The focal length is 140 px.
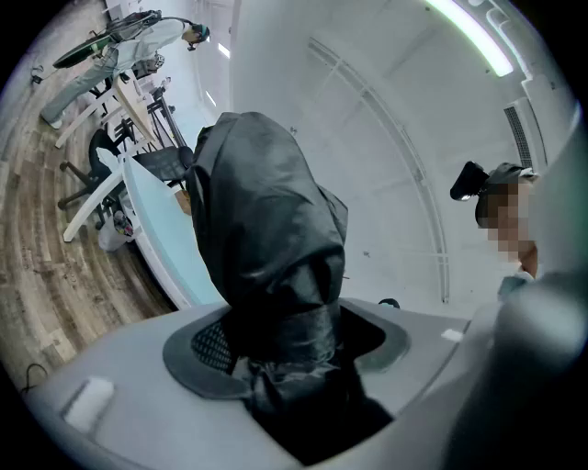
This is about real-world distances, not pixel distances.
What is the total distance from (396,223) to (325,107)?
272.0 cm

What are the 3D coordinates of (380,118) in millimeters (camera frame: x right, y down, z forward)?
(1259, -1610, 1429)

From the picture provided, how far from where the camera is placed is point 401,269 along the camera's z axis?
9.322 ft

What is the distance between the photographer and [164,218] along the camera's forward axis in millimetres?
633

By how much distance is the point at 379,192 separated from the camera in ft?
7.873

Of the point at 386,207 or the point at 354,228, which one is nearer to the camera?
the point at 386,207

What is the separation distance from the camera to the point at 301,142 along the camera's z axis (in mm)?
3323

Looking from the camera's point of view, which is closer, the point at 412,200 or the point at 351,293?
the point at 412,200

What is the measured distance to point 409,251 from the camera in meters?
2.448

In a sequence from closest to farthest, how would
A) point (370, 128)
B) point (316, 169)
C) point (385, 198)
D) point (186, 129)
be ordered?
point (370, 128), point (385, 198), point (316, 169), point (186, 129)

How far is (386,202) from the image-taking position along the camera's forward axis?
240.5 centimetres

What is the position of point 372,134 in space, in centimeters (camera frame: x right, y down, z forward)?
(134.5, -163.6, 183.3)

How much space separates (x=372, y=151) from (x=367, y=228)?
6.005ft

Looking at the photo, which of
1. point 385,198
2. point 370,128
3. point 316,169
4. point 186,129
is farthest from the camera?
point 186,129

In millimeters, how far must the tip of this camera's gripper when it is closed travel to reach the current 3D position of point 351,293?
5245

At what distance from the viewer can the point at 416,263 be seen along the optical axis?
94.36 inches

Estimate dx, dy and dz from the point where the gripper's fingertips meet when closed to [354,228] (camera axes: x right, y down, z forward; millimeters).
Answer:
(1704, -167, 3501)

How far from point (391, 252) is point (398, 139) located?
250.3 centimetres

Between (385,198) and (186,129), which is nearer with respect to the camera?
(385,198)

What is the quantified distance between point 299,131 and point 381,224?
3.036 meters

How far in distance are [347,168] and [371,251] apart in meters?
2.260

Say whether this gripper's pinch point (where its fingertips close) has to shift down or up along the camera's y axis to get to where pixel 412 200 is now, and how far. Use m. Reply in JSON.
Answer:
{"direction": "up", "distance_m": 0.601}

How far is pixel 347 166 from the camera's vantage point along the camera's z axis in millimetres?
2690

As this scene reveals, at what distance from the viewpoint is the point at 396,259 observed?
2.860 metres

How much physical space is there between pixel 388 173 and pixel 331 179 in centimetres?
149.4

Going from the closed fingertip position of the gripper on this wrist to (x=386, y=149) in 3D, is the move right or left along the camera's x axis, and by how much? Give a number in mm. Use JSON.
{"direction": "right", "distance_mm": 1540}

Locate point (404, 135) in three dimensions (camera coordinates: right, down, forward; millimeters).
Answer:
(1497, -1290, 1305)
